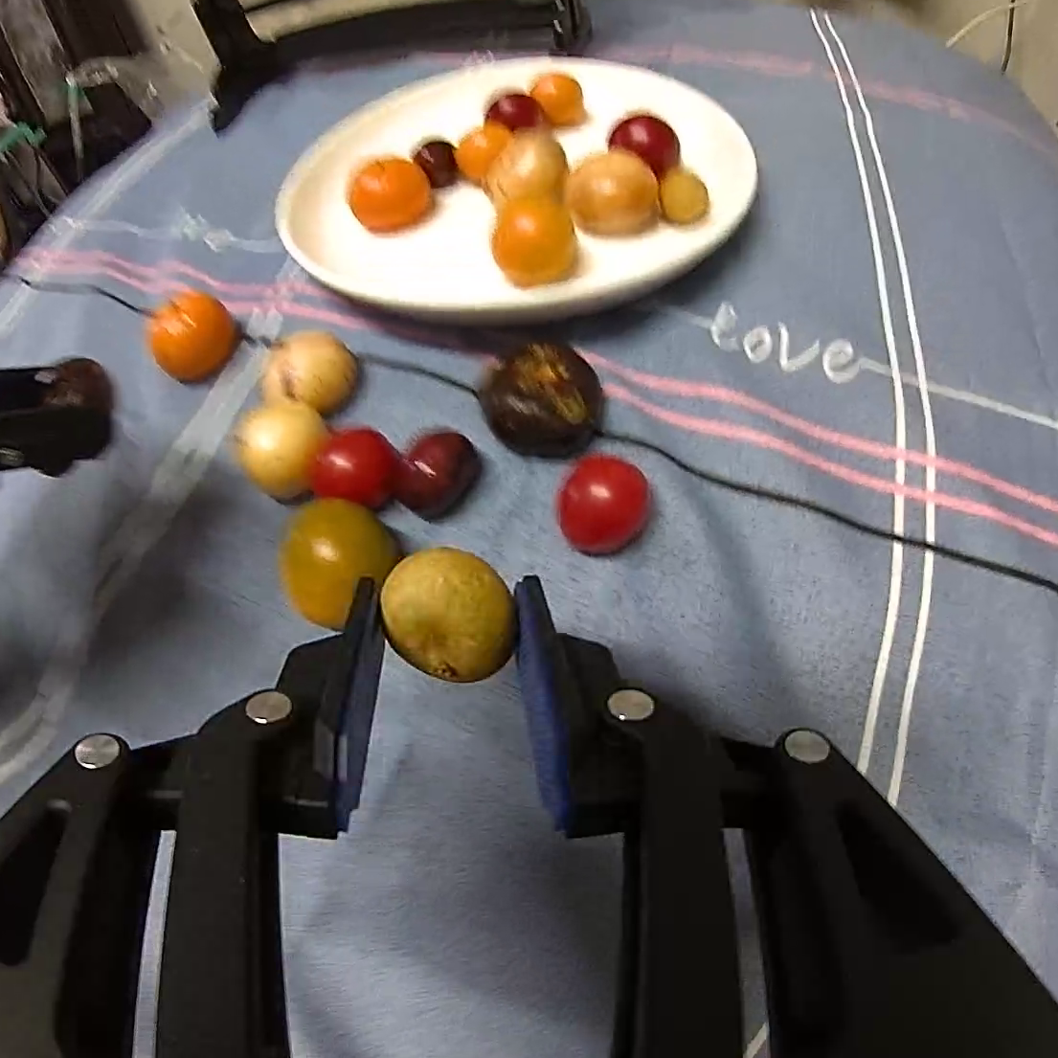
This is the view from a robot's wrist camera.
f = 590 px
would the pale round fruit near <446, 609> be more than 5 centimeters across
Yes or no?
no
Identify the one closer to the camera: the white plate near <436, 268> or the pale round fruit near <446, 609>.
the pale round fruit
